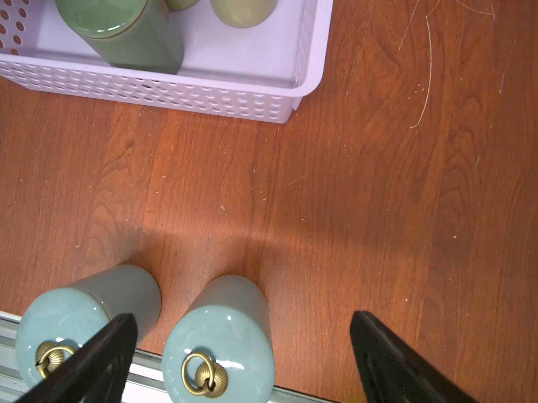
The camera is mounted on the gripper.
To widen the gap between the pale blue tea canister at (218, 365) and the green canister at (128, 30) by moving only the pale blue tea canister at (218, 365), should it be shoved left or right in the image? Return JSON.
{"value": "right"}

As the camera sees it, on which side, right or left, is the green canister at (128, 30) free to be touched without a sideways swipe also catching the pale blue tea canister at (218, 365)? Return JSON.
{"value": "left"}

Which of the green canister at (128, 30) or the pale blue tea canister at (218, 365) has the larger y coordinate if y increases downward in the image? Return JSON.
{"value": "the pale blue tea canister"}

